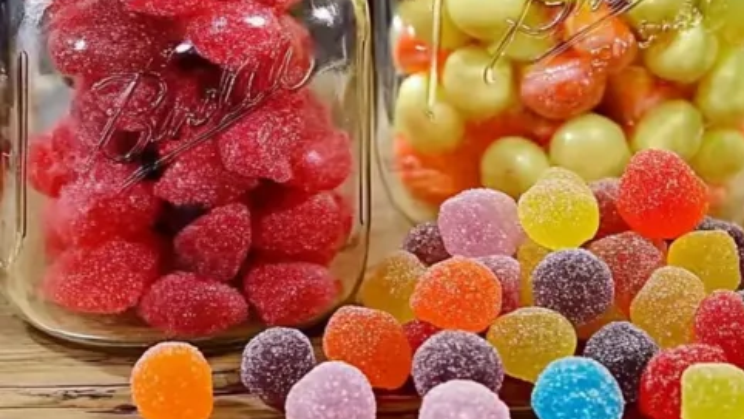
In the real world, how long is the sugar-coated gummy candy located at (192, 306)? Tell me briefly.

Approximately 0.8 inches.

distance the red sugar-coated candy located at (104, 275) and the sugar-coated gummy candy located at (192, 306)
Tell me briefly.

I'd say 0.7 inches.

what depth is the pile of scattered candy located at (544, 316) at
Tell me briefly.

Looks like 21.8 inches.

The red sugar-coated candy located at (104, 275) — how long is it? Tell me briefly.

It's about 0.9 inches long.

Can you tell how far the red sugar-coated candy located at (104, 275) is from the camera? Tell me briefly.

22.4 inches, roughly.

